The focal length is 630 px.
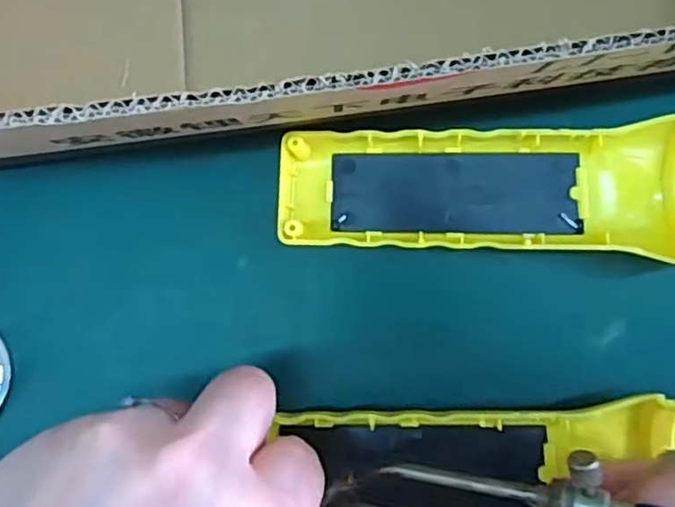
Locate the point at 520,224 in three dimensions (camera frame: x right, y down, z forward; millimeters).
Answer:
(67, -13, 236)

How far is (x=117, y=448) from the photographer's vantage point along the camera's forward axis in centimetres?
15.2

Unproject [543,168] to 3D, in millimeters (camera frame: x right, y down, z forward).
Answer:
(78, -34, 239)

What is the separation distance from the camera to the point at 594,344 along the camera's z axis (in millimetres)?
236

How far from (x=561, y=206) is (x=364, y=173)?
73 mm

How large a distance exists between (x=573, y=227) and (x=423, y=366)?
2.97 inches

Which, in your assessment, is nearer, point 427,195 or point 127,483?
point 127,483

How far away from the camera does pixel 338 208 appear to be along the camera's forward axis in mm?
244

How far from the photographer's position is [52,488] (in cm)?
14.8

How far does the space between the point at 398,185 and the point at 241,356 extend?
0.088m

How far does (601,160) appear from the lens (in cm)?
23.6

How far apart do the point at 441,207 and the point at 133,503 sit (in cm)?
14.4

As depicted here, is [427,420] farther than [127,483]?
Yes

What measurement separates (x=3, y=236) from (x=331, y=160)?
5.35 inches

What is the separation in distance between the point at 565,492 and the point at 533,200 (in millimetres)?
100

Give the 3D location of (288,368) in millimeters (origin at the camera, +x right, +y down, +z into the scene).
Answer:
(-19, 41, 250)

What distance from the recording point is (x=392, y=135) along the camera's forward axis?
231 millimetres

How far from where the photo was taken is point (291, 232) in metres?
0.229

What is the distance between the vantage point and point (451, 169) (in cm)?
24.0

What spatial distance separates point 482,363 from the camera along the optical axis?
0.809 ft
